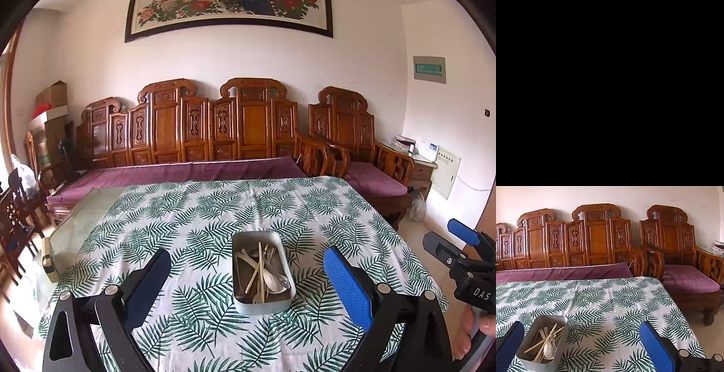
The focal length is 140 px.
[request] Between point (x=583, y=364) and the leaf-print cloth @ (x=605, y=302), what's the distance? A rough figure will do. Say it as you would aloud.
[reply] Thirty-three centimetres.
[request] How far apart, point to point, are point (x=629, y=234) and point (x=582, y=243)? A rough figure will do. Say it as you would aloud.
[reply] Fifty centimetres.
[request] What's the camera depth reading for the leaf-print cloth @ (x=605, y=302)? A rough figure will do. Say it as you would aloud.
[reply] Sixty-five centimetres.
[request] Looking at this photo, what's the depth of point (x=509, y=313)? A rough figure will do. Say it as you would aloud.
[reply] Fifty-three centimetres.
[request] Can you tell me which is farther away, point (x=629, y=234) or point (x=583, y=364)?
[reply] Point (x=629, y=234).
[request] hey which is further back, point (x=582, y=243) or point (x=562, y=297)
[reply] Point (x=582, y=243).
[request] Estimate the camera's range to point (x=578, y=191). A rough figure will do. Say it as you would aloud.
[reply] One hundred thirty-three centimetres.
